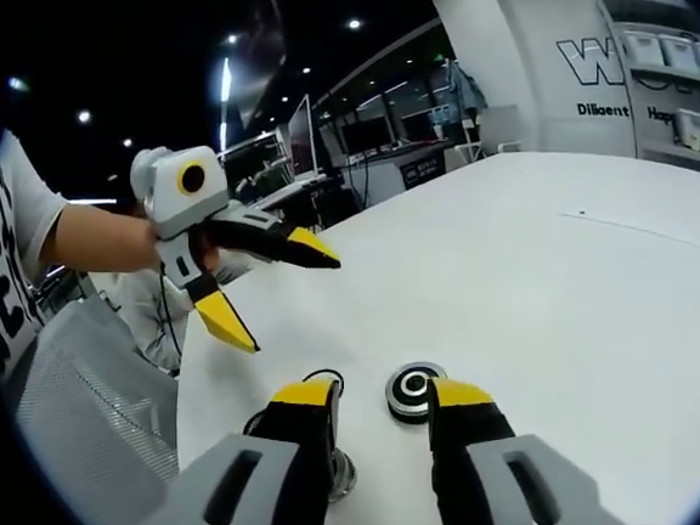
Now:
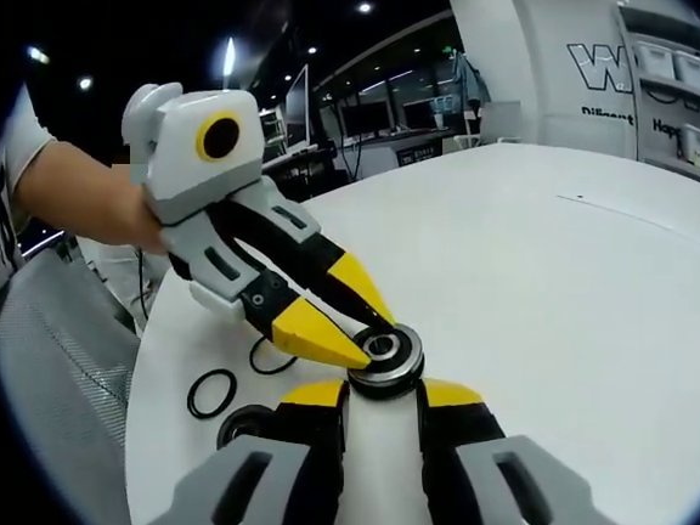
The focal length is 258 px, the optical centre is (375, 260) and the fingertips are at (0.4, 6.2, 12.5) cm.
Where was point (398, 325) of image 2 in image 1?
[426, 364]
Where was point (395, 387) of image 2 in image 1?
[421, 416]
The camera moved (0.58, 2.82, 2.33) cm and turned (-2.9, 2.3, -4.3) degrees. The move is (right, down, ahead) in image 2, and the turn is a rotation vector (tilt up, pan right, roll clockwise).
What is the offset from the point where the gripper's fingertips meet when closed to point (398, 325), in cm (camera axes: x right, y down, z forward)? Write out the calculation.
Match in image 1: (426, 364)
Lens distortion: too large to triangulate
Estimated depth ≈ 13.9 cm
Right of the camera = (x - centre x) × depth / focal length = (398 - 375) × 13.9 / 258 = 1.2 cm
Down from the camera = (y - centre y) × depth / focal length = (325 - 260) × 13.9 / 258 = 3.5 cm
From the fingertips = (right, down, depth) - fingertips = (1.2, 3.5, 13.9) - (0.4, 6.2, 12.5) = (0.8, -2.7, 1.4) cm
Between the fingers? no
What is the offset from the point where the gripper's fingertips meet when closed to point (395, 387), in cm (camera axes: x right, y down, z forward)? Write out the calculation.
Match in image 1: (421, 416)
Lens distortion: too large to triangulate
Estimated depth ≈ 11.4 cm
Right of the camera ≈ 1.0 cm
Down from the camera ≈ 6.1 cm
From the fingertips = (right, down, depth) - fingertips = (1.0, 6.1, 11.4) - (0.4, 6.2, 12.5) = (0.6, -0.1, -1.1) cm
Between the fingers? yes
